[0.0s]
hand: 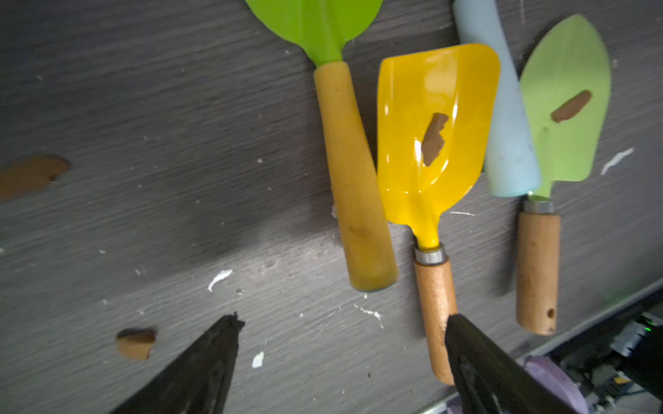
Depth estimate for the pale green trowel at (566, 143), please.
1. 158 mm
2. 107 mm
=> 1
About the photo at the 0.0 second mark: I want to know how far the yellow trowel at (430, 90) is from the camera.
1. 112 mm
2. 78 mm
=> 1
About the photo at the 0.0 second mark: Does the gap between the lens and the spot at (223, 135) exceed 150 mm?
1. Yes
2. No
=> 2
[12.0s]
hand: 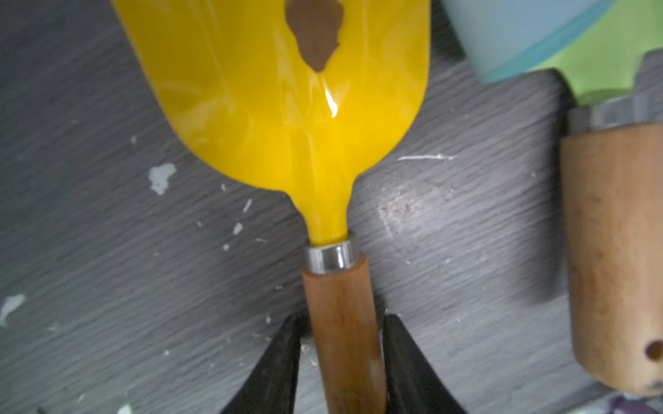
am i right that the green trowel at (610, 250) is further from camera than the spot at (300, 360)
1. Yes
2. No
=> 2
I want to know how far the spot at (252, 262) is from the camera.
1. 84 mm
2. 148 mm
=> 1
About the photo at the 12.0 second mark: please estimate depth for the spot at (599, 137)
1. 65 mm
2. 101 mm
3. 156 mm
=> 1
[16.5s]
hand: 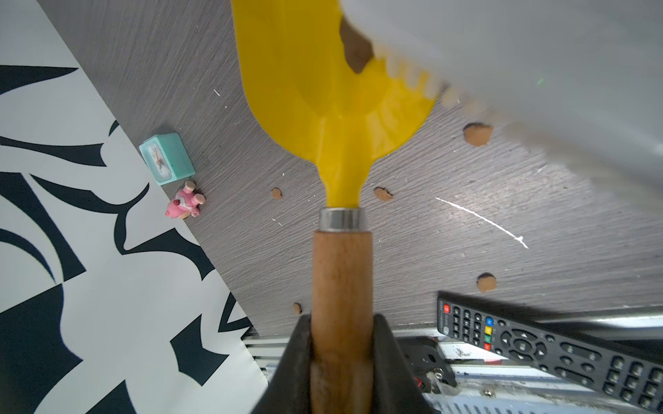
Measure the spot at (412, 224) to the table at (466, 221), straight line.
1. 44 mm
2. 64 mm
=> 1
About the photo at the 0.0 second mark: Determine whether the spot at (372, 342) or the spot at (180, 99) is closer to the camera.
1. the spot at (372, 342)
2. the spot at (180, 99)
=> 2
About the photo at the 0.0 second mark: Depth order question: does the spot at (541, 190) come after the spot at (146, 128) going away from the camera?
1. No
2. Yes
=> 2
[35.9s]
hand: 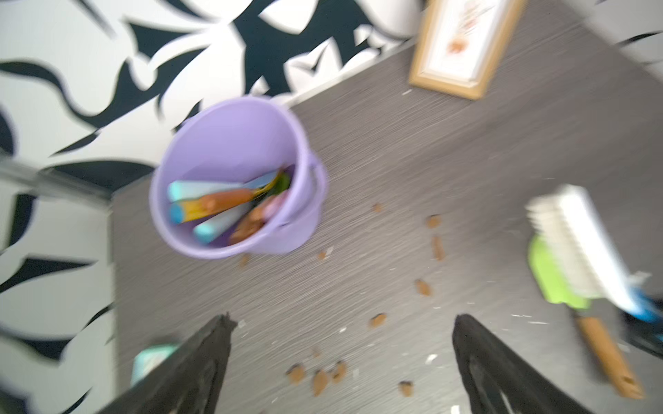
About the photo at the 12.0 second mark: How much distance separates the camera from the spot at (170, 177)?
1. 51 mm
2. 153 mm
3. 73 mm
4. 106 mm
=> 3
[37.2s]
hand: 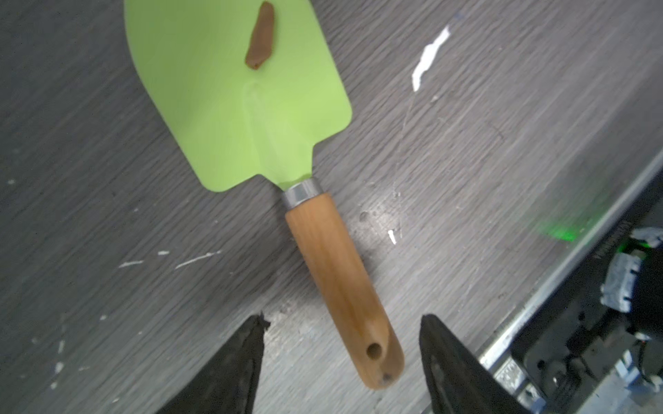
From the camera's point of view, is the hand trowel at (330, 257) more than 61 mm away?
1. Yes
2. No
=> 1
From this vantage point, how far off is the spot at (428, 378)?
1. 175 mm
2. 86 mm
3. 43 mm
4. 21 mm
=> 2
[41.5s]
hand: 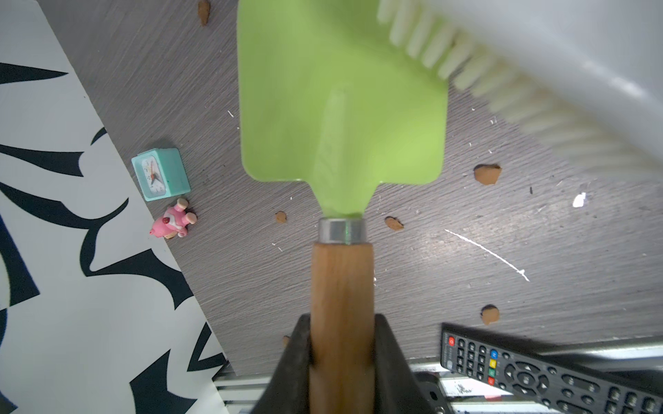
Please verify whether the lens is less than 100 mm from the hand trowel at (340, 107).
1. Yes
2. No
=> 1
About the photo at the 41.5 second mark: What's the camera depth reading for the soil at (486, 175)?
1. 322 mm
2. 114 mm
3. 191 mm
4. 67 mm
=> 3
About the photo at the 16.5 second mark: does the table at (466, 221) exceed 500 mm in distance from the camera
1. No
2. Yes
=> 1
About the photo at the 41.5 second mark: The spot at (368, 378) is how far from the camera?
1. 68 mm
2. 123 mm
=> 1
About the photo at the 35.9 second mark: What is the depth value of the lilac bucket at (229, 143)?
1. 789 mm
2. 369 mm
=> 2
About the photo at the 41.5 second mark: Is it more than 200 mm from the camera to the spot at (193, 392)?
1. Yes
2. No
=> 1
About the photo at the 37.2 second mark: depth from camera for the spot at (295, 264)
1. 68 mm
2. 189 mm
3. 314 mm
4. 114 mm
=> 4
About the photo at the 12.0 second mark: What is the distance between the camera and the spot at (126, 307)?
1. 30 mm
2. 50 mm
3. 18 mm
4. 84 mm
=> 4
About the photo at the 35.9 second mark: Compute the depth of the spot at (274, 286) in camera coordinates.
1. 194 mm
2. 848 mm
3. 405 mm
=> 3
